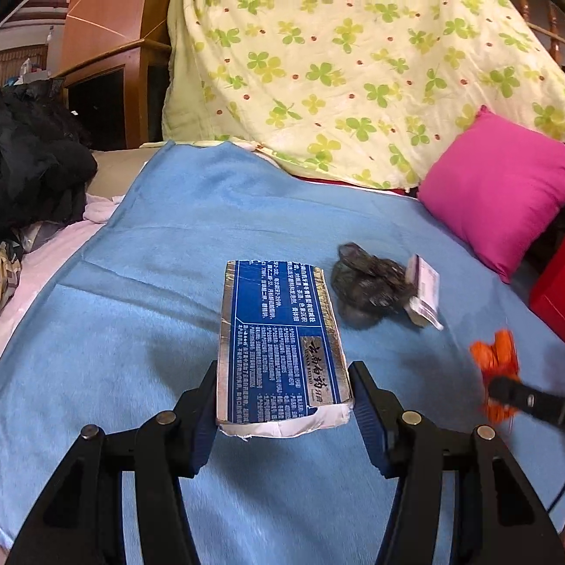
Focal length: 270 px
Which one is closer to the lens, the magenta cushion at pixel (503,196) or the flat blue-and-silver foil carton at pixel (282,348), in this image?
the flat blue-and-silver foil carton

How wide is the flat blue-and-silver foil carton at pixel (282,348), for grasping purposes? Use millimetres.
about 55 millimetres

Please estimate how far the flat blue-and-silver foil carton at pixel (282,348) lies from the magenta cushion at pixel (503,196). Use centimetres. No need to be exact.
about 52 centimetres

